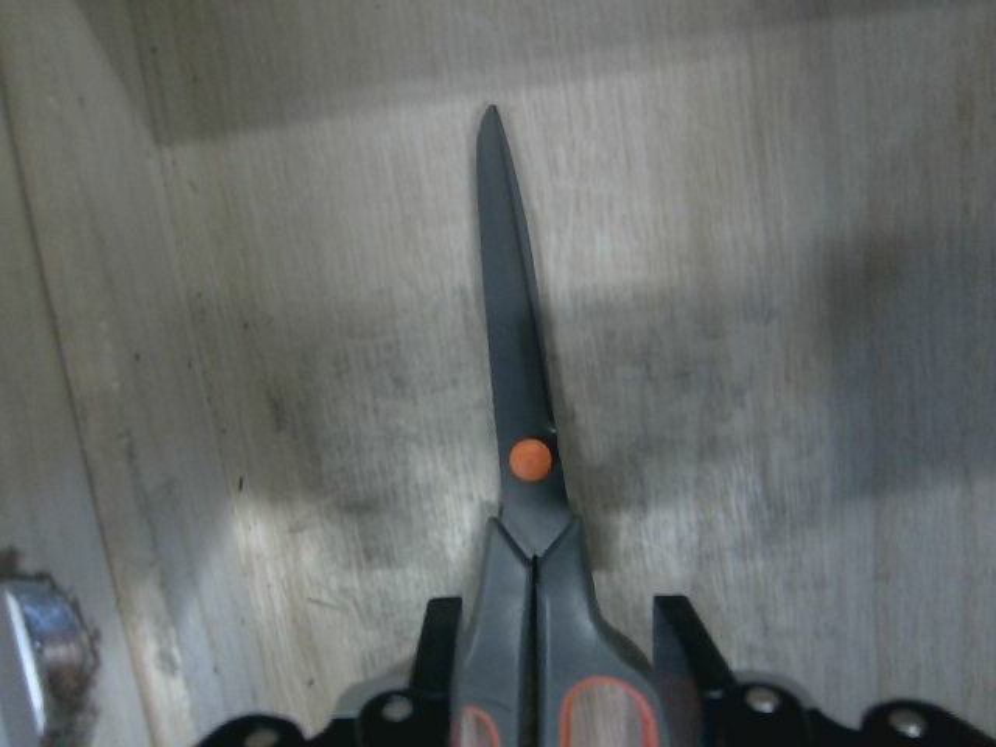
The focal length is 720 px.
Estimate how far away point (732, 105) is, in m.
0.16
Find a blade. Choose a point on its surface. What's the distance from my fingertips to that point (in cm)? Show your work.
Where the fingertips would meet: pixel (554, 636), depth ~ 16.0 cm
Blade: pixel (534, 506), depth ~ 16.8 cm
Forward = object depth - fingertip depth = 16.8 - 16.0 = 0.8 cm
Right of the fingertips ~ -0.4 cm
Down from the fingertips ~ -2.8 cm
Distance = sqrt(forward**2 + right**2 + down**2) = sqrt(0.8**2 + (-0.4)**2 + (-2.8)**2) = 2.9 cm
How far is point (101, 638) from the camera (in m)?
0.14
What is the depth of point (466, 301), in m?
0.17
